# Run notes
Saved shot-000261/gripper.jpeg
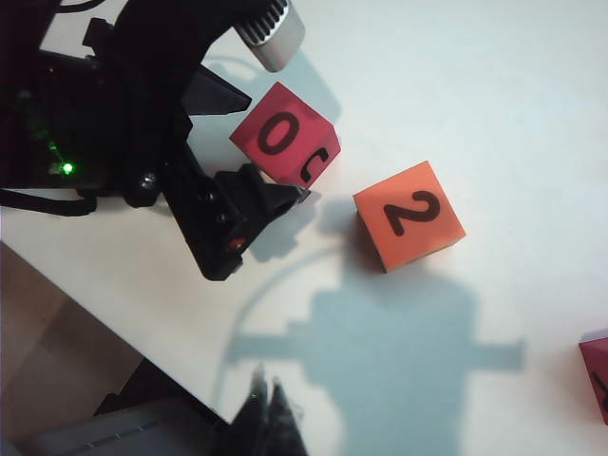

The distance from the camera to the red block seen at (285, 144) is 28.3 centimetres.
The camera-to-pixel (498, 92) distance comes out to 31.4 centimetres.
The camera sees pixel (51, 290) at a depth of 118.1 centimetres.
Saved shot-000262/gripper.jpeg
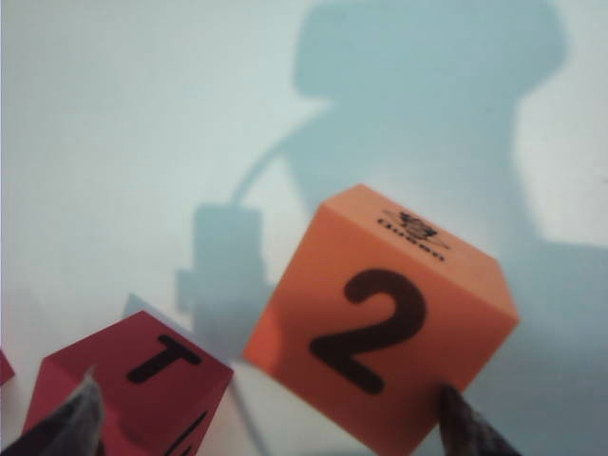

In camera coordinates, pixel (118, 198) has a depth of 19.2 centimetres.
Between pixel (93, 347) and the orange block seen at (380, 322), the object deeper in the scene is pixel (93, 347).
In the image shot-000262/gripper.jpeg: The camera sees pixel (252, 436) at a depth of 18.9 centimetres.
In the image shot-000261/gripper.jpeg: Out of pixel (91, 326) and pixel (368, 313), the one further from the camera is pixel (91, 326).
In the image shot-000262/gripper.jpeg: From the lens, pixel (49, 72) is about 19.4 centimetres away.
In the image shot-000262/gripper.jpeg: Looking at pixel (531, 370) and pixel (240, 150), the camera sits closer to pixel (531, 370).
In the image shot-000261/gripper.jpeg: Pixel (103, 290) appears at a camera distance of 34.2 centimetres.
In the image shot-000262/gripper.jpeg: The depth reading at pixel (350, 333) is 11.1 centimetres.
